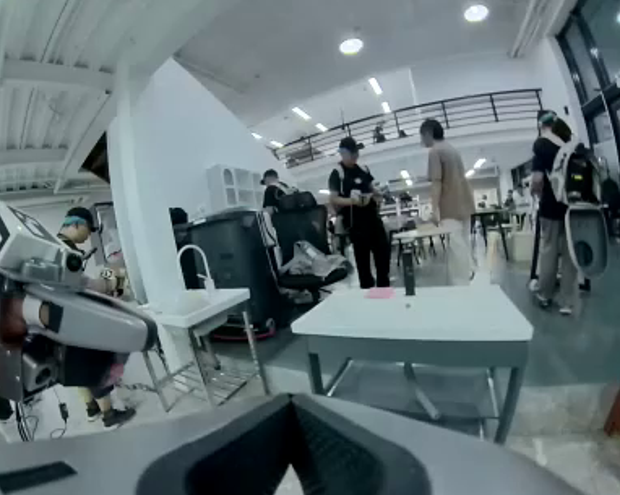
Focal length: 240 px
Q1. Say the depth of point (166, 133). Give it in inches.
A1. About 102.9 inches.

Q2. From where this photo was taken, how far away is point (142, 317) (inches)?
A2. About 6.0 inches.

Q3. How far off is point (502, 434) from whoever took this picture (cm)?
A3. About 52.4 centimetres.

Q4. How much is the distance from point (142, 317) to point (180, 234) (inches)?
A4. About 85.5 inches.

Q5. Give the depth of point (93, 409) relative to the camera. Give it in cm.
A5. About 124.1 centimetres.

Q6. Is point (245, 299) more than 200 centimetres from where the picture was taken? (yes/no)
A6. No.

